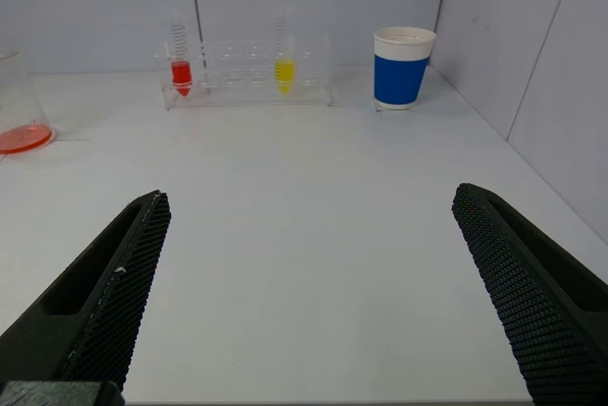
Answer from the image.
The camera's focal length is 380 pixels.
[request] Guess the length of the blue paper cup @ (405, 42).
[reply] It's 11.2 centimeters long.
